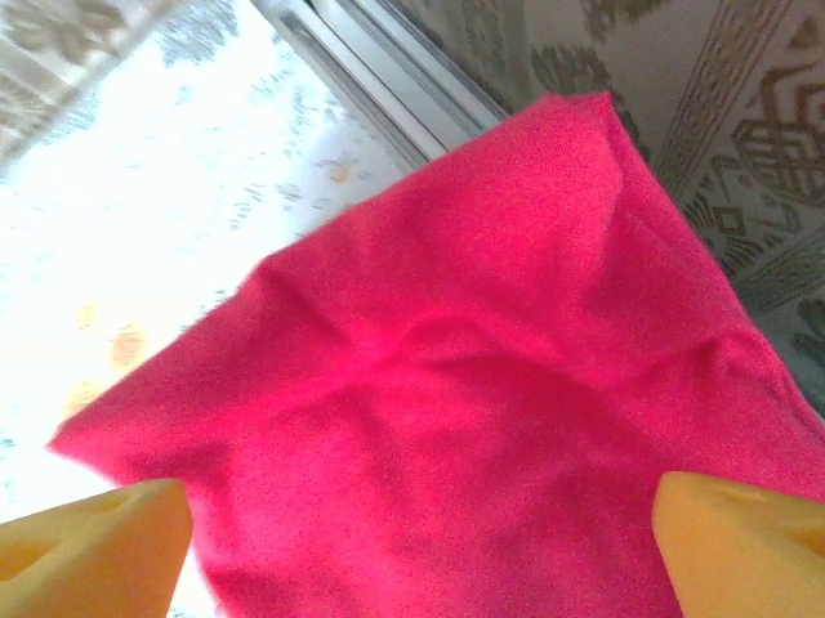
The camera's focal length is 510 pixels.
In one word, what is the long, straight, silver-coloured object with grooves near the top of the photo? Rail
Left/right offset of the spot near (477, 386) with respect to the end effector? Right: 15 millimeters.
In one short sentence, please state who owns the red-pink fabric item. The photo does not show who owns the fabric item.
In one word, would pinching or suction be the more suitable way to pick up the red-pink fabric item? Pinching
By how much, and which way, is the metal rail near (374, 76) off to the side of the gripper? Left: 22 millimeters.
